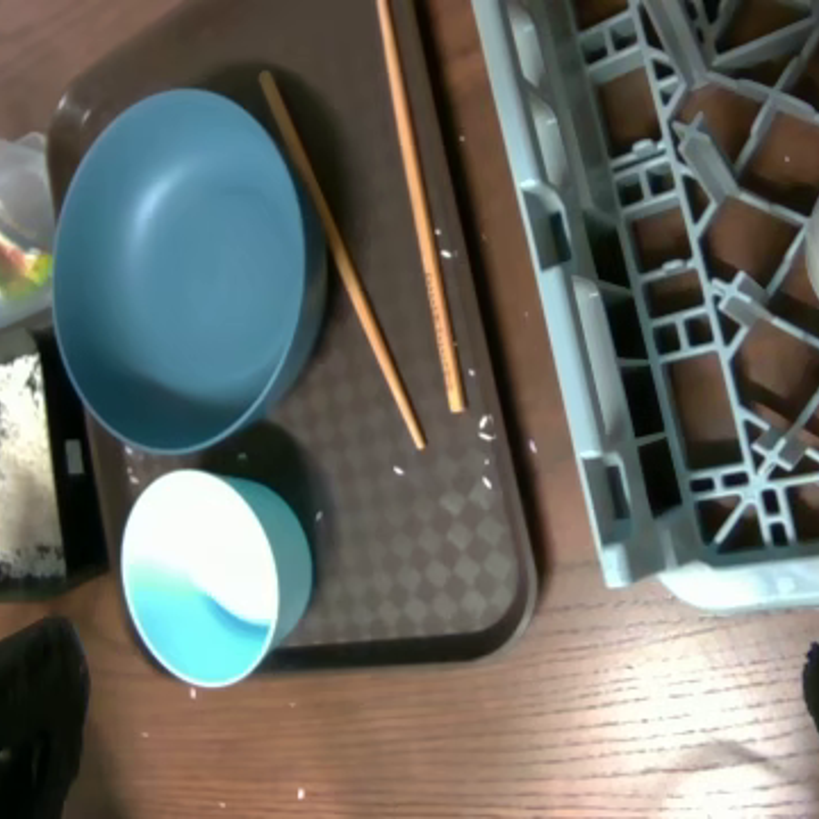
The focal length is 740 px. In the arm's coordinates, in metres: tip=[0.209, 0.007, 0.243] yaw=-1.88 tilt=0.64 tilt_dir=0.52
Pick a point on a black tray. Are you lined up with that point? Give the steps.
Black tray: pixel (410, 513)
Spot straight below the gripper: (717, 484)
Offset right in the image ≈ -0.155 m
Offset up in the image ≈ -0.025 m
Image right, in the arm's axes = (cos(yaw), sin(yaw)) = (cos(-1.88), sin(-1.88)) = (-0.304, -0.953)
Image up, in the arm's axes = (-sin(yaw), cos(yaw)) = (0.953, -0.304)
Move = offset right × image right + offset up × image up = -0.155 × (-0.304, -0.953) + (-0.025) × (0.953, -0.304) = (0.023, 0.155) m
New position = tip + move = (0.209, 0.007) + (0.023, 0.155) = (0.232, 0.162) m
Length of the move = √(0.023² + 0.155²) = 0.157 m
Lined up (within 0.02 m)? 0.157 ≥ 0.02, so no
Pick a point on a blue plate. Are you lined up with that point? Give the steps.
Blue plate: pixel (187, 242)
Spot straight below the gripper: (717, 484)
Offset right in the image ≈ -0.313 m
Offset up in the image ≈ 0.132 m
Image right, in the arm's axes = (cos(yaw), sin(yaw)) = (cos(-1.88), sin(-1.88)) = (-0.304, -0.953)
Image up, in the arm's axes = (-sin(yaw), cos(yaw)) = (0.953, -0.304)
Move = offset right × image right + offset up × image up = -0.313 × (-0.304, -0.953) + 0.132 × (0.953, -0.304) = (0.221, 0.258) m
New position = tip + move = (0.209, 0.007) + (0.221, 0.258) = (0.430, 0.265) m
Length of the move = √(0.221² + 0.258²) = 0.340 m
Lined up (within 0.02 m)? 0.340 ≥ 0.02, so no
